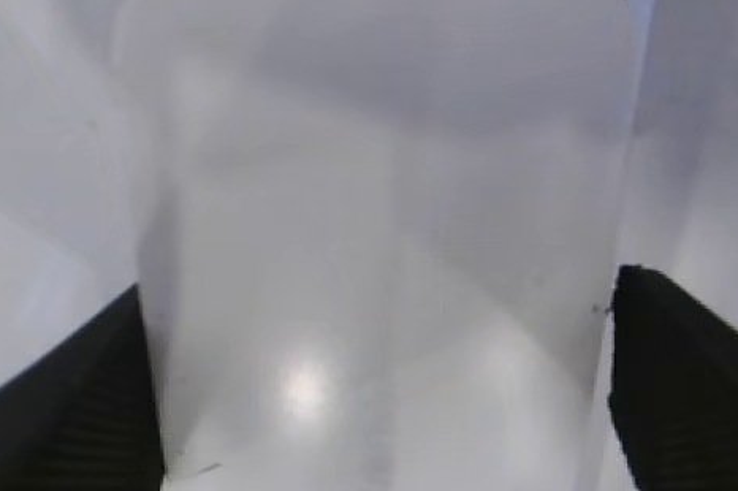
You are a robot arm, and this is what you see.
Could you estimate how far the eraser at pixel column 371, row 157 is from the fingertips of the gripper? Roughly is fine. Roughly 4 cm.
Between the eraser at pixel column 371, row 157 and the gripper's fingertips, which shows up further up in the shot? The eraser at pixel column 371, row 157.
